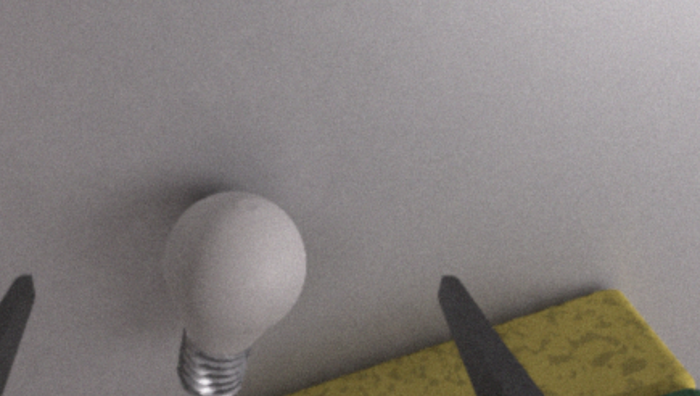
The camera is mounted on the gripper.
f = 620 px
Query: Say the depth of the bulb located at (229, 285). No need to be exact. Use a full sentence.
Result: From the viewpoint of this photo, the bulb located at (229, 285) is 10 cm away.
Query: Say the depth of pixel (378, 337). No need to be exact. Use a full sentence.
Result: From the viewpoint of this photo, pixel (378, 337) is 15 cm away.
Query: Say the depth of pixel (34, 153). No need to be exact. Use a full sentence.
Result: From the viewpoint of this photo, pixel (34, 153) is 10 cm away.
Query: Say the depth of pixel (639, 284). No need to be exact. Use a full sentence.
Result: From the viewpoint of this photo, pixel (639, 284) is 15 cm away.
Query: Say the depth of pixel (382, 52). No need to be exact. Use a full sentence.
Result: From the viewpoint of this photo, pixel (382, 52) is 11 cm away.
Query: Say the depth of pixel (24, 34). No need to be exact. Use a full sentence.
Result: From the viewpoint of this photo, pixel (24, 34) is 9 cm away.
